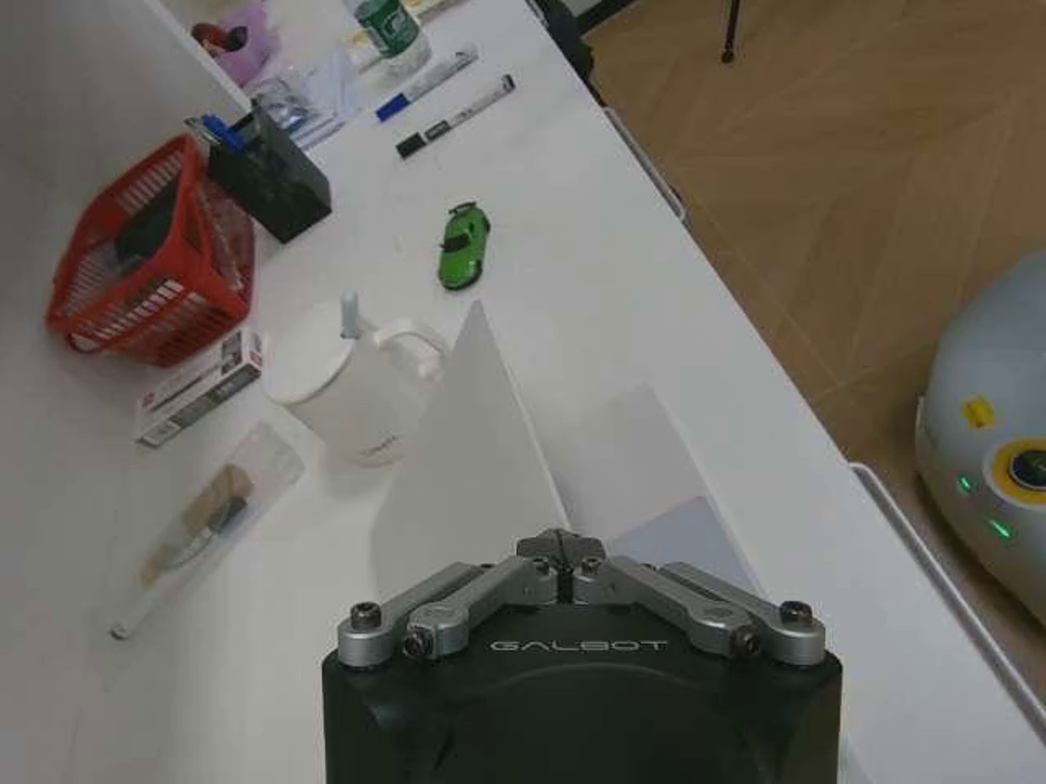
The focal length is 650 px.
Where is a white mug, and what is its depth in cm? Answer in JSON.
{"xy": [353, 392], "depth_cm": 42.4}
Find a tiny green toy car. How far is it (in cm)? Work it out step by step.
Pixel: (464, 247)
Edges: (442, 243), (484, 251)
Size in the image = √((484 - 442)² + (251 - 243)²) = 43 px
Physical size ≈ 3.7 cm
Depth = focal length × physical size / size in the image = 650 × 3.7 / 43 = 55.9 cm
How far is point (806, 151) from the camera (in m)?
1.461
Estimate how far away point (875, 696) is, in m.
0.273
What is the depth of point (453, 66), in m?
0.729
